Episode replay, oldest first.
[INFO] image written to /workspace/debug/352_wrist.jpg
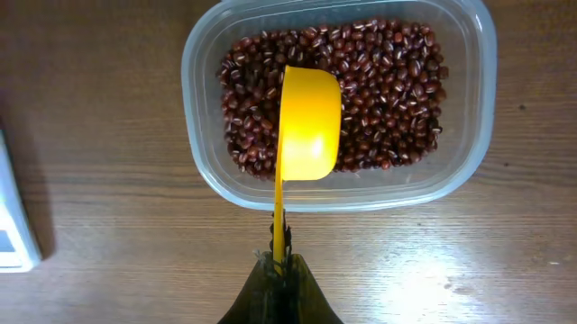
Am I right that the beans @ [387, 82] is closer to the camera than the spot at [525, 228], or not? yep
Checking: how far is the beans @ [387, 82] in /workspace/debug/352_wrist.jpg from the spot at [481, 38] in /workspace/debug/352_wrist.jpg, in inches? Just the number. 2.0
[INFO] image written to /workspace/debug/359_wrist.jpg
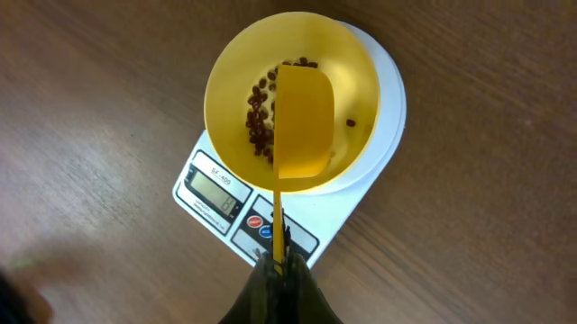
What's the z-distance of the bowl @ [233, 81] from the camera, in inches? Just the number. 8.6
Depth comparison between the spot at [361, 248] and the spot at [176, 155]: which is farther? spot at [176, 155]
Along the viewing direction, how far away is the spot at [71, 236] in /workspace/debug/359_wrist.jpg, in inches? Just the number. 13.6
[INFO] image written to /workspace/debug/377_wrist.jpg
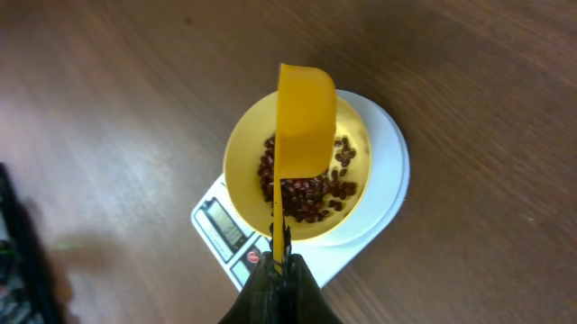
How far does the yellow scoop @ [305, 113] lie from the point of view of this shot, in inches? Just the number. 5.3
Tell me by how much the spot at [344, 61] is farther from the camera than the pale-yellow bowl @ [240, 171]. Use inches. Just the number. 2.6
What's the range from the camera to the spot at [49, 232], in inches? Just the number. 17.5
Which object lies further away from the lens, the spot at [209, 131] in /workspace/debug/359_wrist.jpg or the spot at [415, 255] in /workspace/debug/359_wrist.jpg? spot at [415, 255] in /workspace/debug/359_wrist.jpg
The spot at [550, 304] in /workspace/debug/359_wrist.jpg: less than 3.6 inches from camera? nope
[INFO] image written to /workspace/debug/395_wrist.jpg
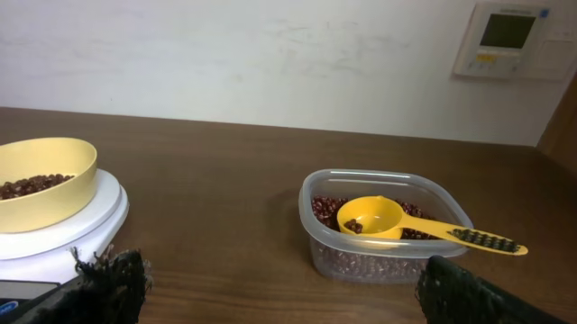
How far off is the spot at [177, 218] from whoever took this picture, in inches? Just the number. 14.1
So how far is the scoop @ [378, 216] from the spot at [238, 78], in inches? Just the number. 15.7
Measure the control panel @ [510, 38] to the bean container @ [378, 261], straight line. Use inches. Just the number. 20.6
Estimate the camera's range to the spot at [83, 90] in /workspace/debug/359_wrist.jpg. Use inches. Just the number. 13.7
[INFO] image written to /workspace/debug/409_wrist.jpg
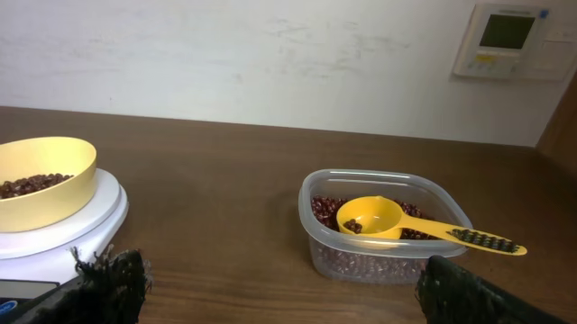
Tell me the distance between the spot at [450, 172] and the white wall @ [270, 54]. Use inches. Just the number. 15.5
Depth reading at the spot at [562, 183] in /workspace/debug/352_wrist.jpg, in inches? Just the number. 8.7
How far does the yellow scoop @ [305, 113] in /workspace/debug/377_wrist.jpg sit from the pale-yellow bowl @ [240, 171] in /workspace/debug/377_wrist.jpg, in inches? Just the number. 5.0
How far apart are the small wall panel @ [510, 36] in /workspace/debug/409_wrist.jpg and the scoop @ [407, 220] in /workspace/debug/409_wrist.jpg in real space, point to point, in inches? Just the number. 18.9
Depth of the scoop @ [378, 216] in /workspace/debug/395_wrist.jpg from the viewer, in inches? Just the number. 12.3
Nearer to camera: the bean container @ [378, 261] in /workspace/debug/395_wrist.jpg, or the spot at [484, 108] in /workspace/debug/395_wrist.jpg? bean container @ [378, 261] in /workspace/debug/395_wrist.jpg
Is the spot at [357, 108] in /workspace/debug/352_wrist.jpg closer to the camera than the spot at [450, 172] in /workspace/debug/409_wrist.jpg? yep
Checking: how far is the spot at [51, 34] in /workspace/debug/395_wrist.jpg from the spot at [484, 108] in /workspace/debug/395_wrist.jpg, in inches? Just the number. 34.0
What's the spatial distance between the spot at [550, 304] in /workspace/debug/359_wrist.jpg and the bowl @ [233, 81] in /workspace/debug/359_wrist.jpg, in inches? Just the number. 11.5
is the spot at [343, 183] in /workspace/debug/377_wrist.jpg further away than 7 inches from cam yep
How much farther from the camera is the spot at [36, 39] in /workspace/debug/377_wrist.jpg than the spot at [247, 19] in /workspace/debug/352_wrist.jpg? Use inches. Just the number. 16.1
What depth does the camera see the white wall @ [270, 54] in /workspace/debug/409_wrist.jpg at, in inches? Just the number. 21.9
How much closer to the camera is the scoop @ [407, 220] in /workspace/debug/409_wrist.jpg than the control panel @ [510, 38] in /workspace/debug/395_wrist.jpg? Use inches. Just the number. 10.0
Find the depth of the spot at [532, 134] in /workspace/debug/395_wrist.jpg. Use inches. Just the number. 24.8
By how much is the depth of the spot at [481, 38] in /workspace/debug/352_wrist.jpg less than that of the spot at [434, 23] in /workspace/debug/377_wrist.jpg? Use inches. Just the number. 5.8
